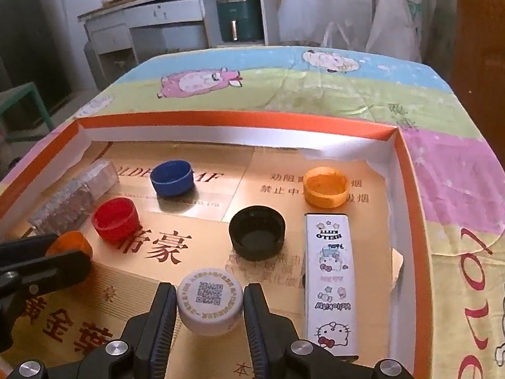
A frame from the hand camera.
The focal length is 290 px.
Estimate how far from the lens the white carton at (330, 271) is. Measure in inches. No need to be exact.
5 in
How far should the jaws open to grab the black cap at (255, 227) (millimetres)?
30 mm
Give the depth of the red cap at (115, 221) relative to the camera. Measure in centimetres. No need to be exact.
18 cm
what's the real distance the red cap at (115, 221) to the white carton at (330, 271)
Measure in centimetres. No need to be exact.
13 cm
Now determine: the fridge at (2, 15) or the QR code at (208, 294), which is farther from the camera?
The fridge
